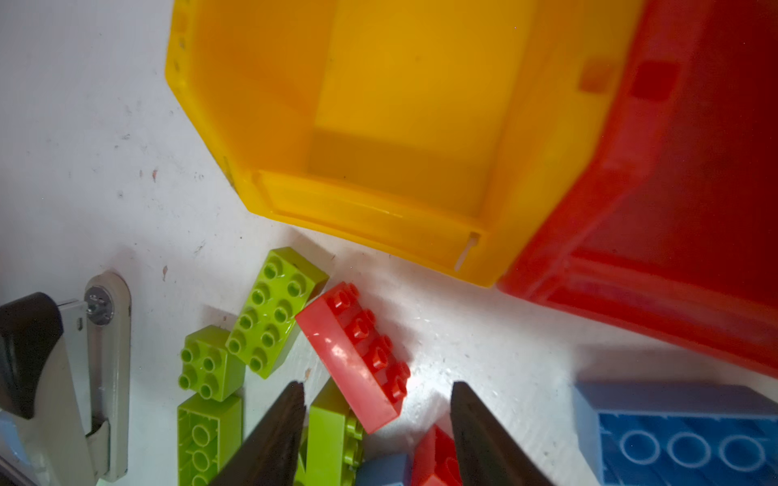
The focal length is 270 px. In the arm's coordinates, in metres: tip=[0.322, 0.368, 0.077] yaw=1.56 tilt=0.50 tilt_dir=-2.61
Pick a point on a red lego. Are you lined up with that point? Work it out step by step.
Red lego: at (371, 377)
Going straight down, the gripper lands at: (401, 331)
Gap right in the picture ≈ -0.009 m
Gap up in the picture ≈ -0.011 m
Picture right, in the arm's axes = (cos(yaw), sin(yaw)) = (cos(1.56), sin(1.56)) = (0.011, 1.000)
Picture up, in the arm's axes = (-sin(yaw), cos(yaw)) = (-1.000, 0.011)
Move = gap right * picture right + gap up * picture up = -0.009 * (0.011, 1.000) + (-0.011) * (-1.000, 0.011) = (0.011, -0.009) m
Target = tip + move = (0.322, 0.368) + (0.011, -0.009) = (0.333, 0.359) m
Distance to move = sqrt(0.011^2 + (-0.009)^2) = 0.014 m
Lined up (within 0.02 m)? 0.014 < 0.02, so yes
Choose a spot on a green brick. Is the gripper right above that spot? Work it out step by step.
Green brick: at (209, 420)
Going straight down, the gripper lands at: (401, 331)
Gap right in the picture ≈ -0.113 m
Gap up in the picture ≈ -0.055 m
Picture right, in the arm's axes = (cos(yaw), sin(yaw)) = (cos(1.56), sin(1.56)) = (0.011, 1.000)
Picture up, in the arm's axes = (-sin(yaw), cos(yaw)) = (-1.000, 0.011)
Move = gap right * picture right + gap up * picture up = -0.113 * (0.011, 1.000) + (-0.055) * (-1.000, 0.011) = (0.054, -0.114) m
Target = tip + move = (0.322, 0.368) + (0.054, -0.114) = (0.376, 0.254) m
Distance to move = sqrt(0.054^2 + (-0.114)^2) = 0.126 m
Lined up (within 0.02 m)? 0.126 >= 0.02, so no
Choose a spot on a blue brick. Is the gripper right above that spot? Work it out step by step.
Blue brick: at (690, 434)
Going straight down, the gripper lands at: (401, 331)
Gap right in the picture ≈ 0.117 m
Gap up in the picture ≈ -0.021 m
Picture right, in the arm's axes = (cos(yaw), sin(yaw)) = (cos(1.56), sin(1.56)) = (0.011, 1.000)
Picture up, in the arm's axes = (-sin(yaw), cos(yaw)) = (-1.000, 0.011)
Move = gap right * picture right + gap up * picture up = 0.117 * (0.011, 1.000) + (-0.021) * (-1.000, 0.011) = (0.022, 0.117) m
Target = tip + move = (0.322, 0.368) + (0.022, 0.117) = (0.344, 0.485) m
Distance to move = sqrt(0.022^2 + 0.117^2) = 0.119 m
Lined up (within 0.02 m)? 0.119 >= 0.02, so no
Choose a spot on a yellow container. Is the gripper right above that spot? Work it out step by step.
Yellow container: at (401, 125)
Going straight down, the gripper lands at: (401, 331)
Gap right in the picture ≈ 0.001 m
Gap up in the picture ≈ 0.104 m
Picture right, in the arm's axes = (cos(yaw), sin(yaw)) = (cos(1.56), sin(1.56)) = (0.011, 1.000)
Picture up, in the arm's axes = (-sin(yaw), cos(yaw)) = (-1.000, 0.011)
Move = gap right * picture right + gap up * picture up = 0.001 * (0.011, 1.000) + 0.104 * (-1.000, 0.011) = (-0.104, 0.002) m
Target = tip + move = (0.322, 0.368) + (-0.104, 0.002) = (0.218, 0.370) m
Distance to move = sqrt((-0.104)^2 + 0.002^2) = 0.104 m
Lined up (within 0.02 m)? 0.104 >= 0.02, so no
